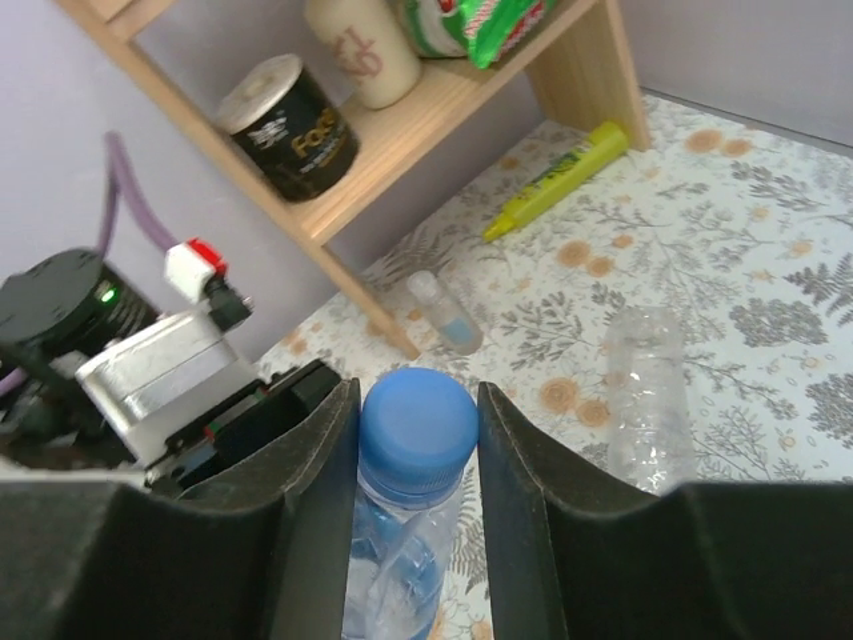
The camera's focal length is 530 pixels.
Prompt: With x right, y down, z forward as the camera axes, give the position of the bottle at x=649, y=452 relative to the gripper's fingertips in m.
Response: (0.171, 0.077, 0.248)

